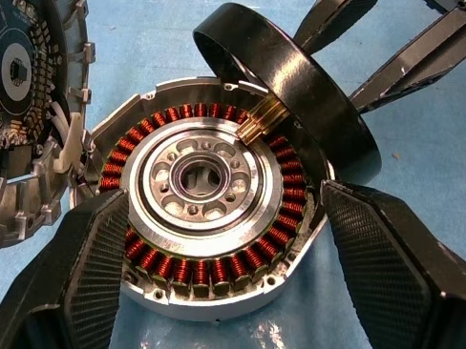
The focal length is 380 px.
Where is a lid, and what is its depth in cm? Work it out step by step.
Position in the image: (242, 46)
Opposite edges: (207, 18), (380, 162)
Size in the image = √((380 - 207)² + (162 - 18)²) = 225 px
Real size ≈ 7.2 cm
Depth = focal length × real size / size in the image = 380 × 7.2 / 225 = 12.2 cm
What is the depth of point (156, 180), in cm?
13.3
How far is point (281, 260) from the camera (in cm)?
11.8
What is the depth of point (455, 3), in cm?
12.9
